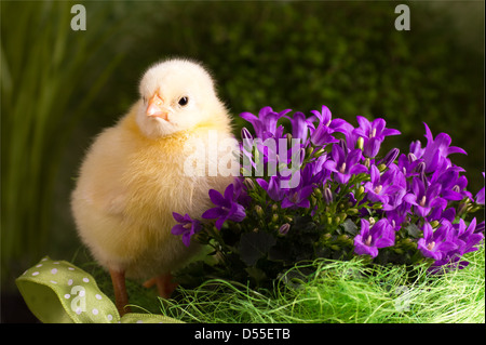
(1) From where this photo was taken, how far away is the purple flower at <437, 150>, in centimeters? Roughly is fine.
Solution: 31
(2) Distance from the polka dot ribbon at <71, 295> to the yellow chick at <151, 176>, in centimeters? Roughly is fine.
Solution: 6
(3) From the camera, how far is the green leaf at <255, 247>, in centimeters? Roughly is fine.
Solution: 29
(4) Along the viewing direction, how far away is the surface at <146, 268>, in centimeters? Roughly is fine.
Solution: 32
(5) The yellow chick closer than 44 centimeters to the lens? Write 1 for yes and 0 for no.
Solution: 1
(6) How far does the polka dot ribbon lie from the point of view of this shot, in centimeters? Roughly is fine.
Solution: 29
